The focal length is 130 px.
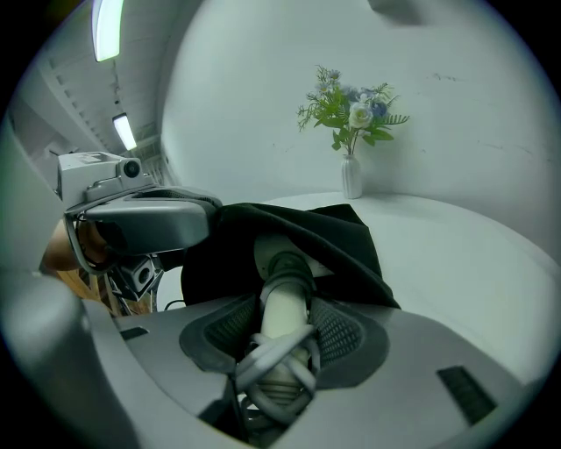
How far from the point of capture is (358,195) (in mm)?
359

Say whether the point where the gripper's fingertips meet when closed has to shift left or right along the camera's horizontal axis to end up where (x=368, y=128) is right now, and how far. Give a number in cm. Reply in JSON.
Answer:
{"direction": "right", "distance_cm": 17.7}

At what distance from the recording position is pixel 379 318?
0.049 meters

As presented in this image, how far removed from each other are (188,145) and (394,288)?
66.20 inches

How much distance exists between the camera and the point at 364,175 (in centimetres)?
35.7

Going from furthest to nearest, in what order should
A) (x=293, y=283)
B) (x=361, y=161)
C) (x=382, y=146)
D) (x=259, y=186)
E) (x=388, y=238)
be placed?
(x=259, y=186) > (x=361, y=161) > (x=382, y=146) > (x=388, y=238) > (x=293, y=283)

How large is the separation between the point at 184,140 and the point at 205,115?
0.690 metres

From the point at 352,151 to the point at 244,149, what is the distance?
1.775 feet

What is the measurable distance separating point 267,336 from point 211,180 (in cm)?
128.7

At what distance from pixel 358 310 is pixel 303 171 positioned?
50.3 centimetres

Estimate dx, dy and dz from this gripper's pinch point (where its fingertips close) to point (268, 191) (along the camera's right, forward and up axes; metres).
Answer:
(-0.069, 0.576, 0.239)

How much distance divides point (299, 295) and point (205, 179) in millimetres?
1432

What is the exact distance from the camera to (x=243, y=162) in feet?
2.243

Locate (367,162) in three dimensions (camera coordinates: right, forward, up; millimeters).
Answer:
(249, 329, 189)

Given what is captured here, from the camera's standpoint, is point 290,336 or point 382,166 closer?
point 290,336

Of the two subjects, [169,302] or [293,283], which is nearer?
[293,283]

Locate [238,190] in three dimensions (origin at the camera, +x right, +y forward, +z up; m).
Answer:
(-0.305, 0.872, 0.250)

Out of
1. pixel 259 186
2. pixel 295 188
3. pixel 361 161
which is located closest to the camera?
pixel 361 161

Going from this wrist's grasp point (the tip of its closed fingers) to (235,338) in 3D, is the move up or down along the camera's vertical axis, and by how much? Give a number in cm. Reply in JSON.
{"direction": "down", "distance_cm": 1.8}

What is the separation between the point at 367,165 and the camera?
334mm

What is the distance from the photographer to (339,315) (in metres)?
0.063

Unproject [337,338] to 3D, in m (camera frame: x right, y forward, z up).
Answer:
(0.032, 0.061, -0.065)

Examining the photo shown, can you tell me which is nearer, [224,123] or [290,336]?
[290,336]

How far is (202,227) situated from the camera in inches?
2.52

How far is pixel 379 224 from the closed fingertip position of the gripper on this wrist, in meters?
0.263

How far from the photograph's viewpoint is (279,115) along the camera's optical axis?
16.06 inches

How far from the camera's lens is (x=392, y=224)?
0.234 m
